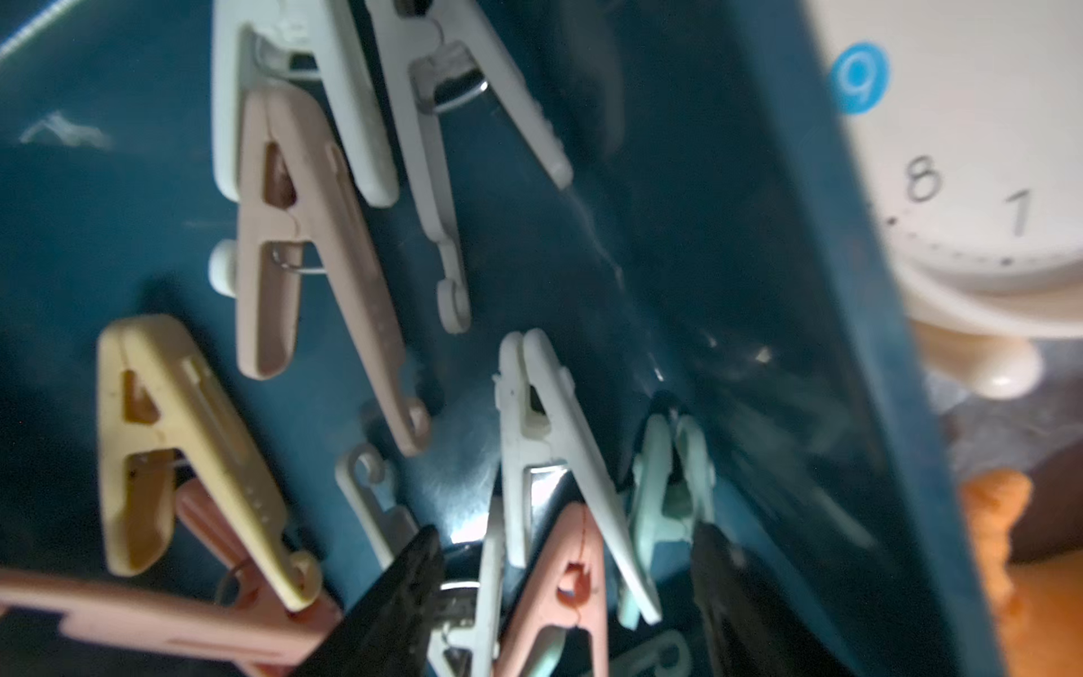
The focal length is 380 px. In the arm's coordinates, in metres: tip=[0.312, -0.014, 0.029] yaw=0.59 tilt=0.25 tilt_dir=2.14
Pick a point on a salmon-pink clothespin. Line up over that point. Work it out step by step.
Salmon-pink clothespin: pixel (566, 587)
Where the gripper would land: (561, 537)
Gap right in the image ≈ 0.001 m
Gap up in the image ≈ -0.014 m
Image right, in the arm's axes = (cos(yaw), sin(yaw)) = (cos(0.59), sin(0.59)) = (0.831, 0.556)
Image up, in the arm's axes = (-sin(yaw), cos(yaw)) = (-0.556, 0.831)
Move = gap right × image right + gap up × image up = 0.001 × (0.831, 0.556) + (-0.014) × (-0.556, 0.831) = (0.009, -0.011) m
Goal = tip + move = (0.312, -0.014) + (0.009, -0.011) = (0.321, -0.025) m
Distance to move = √(0.009² + (-0.011)²) = 0.014 m
Lined up to begin with (within 0.02 m)? 0.014 < 0.02, so yes
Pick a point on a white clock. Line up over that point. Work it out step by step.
White clock: pixel (968, 175)
Where the gripper would land: (561, 537)
Gap right in the image ≈ 0.071 m
Gap up in the image ≈ 0.081 m
Image right, in the arm's axes = (cos(yaw), sin(yaw)) = (cos(0.59), sin(0.59)) = (0.831, 0.556)
Image up, in the arm's axes = (-sin(yaw), cos(yaw)) = (-0.556, 0.831)
Move = gap right × image right + gap up × image up = 0.071 × (0.831, 0.556) + 0.081 × (-0.556, 0.831) = (0.014, 0.107) m
Goal = tip + move = (0.312, -0.014) + (0.014, 0.107) = (0.326, 0.093) m
Distance to move = √(0.014² + 0.107²) = 0.108 m
Lined up to begin with (within 0.02 m)? 0.108 ≥ 0.02, so no
